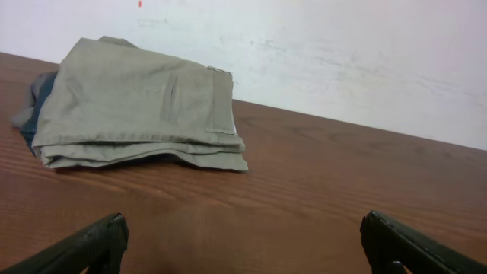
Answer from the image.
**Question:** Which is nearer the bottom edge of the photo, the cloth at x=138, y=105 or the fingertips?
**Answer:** The fingertips.

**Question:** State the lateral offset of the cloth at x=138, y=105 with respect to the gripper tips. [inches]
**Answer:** Left 6.0 in.

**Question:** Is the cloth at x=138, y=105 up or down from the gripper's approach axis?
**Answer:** Down.

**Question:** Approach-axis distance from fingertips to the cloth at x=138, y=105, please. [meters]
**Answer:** About 0.265 m.

